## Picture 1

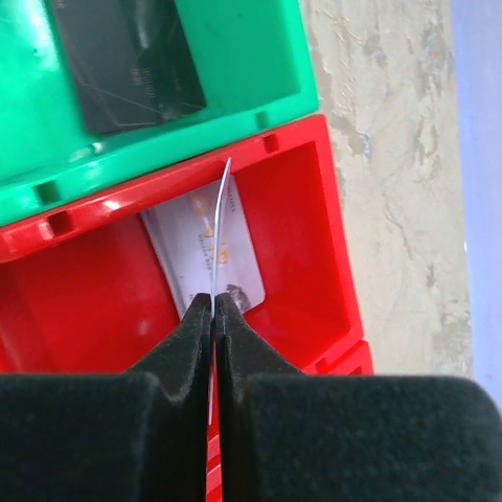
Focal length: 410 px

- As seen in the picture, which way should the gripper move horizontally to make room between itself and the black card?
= right
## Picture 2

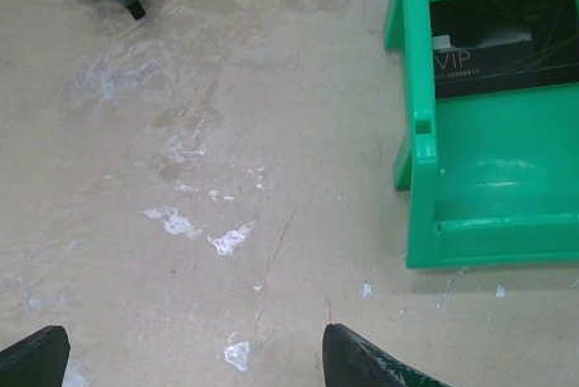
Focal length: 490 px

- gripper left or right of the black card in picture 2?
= left
